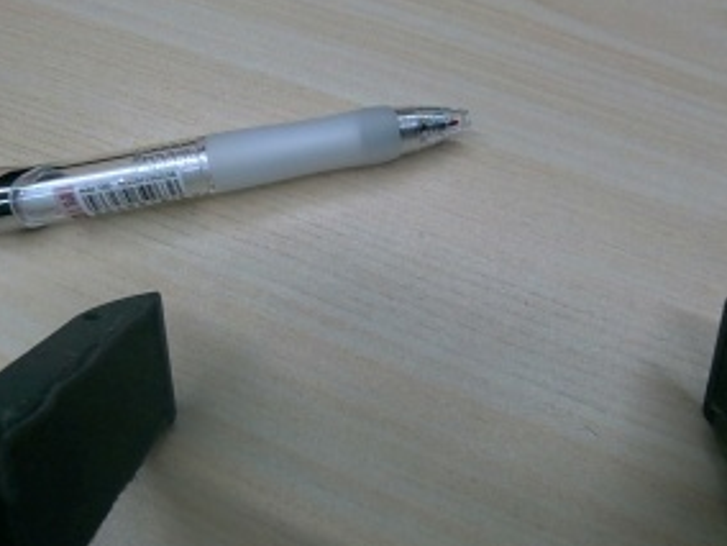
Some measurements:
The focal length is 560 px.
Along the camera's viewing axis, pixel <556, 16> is 14 cm out.
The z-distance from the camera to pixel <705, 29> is 14 cm.
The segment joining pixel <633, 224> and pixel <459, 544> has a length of 7 cm.
